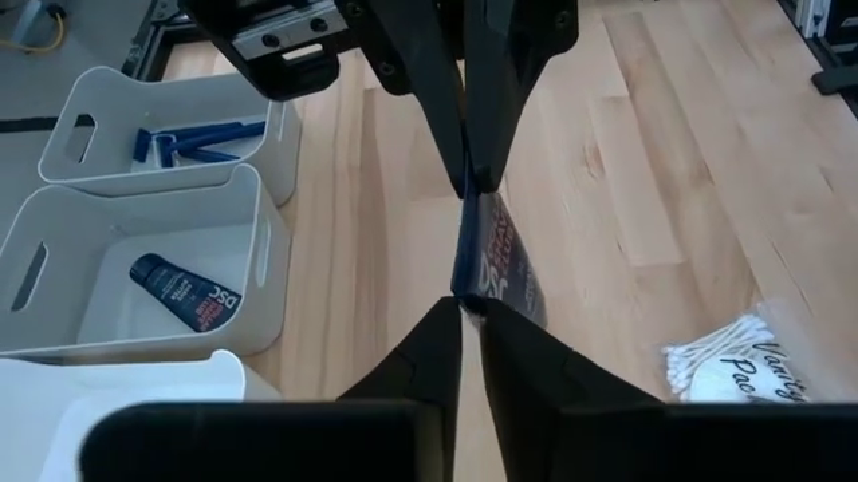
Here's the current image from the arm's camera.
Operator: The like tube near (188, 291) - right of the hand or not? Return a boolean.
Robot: False
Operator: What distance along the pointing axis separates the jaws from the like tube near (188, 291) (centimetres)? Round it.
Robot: 23 centimetres along the approach axis.
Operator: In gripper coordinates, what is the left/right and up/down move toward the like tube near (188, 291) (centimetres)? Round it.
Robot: Move 21 centimetres left and 10 centimetres down.
